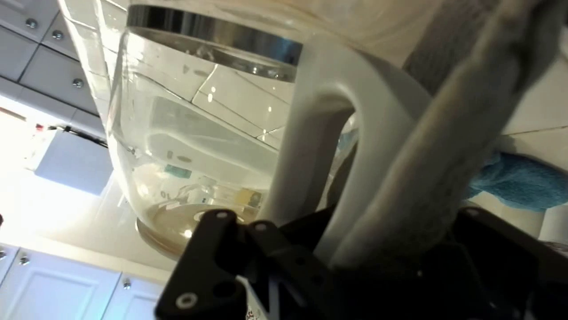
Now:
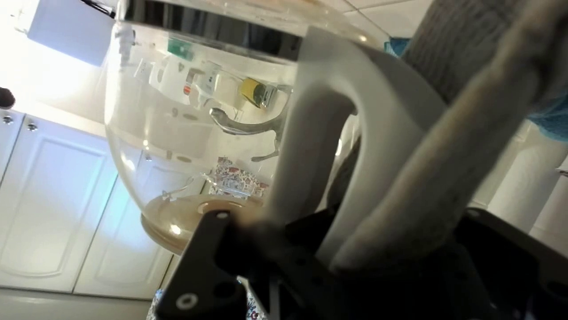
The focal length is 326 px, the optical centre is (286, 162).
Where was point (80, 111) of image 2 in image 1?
[77, 241]
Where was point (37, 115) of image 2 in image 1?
[31, 248]
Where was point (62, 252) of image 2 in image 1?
out of view
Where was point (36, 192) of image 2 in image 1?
out of view
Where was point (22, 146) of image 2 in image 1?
[10, 282]
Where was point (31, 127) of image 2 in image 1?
[23, 260]
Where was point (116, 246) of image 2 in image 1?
out of view
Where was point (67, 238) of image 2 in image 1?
out of view
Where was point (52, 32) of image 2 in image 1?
[58, 167]
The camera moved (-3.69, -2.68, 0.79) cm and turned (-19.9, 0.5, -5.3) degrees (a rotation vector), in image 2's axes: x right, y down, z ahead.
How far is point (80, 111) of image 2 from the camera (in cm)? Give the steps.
Same point in image 1: (77, 241)
Lens distortion: small
Corrected for the turn = (77, 241) rotated by (19.9, -0.5, 5.3) degrees = (74, 107)
Shift in x = 74 - 80 = -6 px, too small to triangulate
Estimated depth: about 164.0 cm
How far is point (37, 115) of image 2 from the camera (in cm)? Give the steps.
Same point in image 1: (31, 248)
Lens distortion: small
Corrected for the turn = (31, 248) rotated by (19.9, -0.5, 5.3) degrees = (29, 109)
Shift in x = 29 - 37 = -8 px, too small to triangulate
Estimated depth: about 142.2 cm
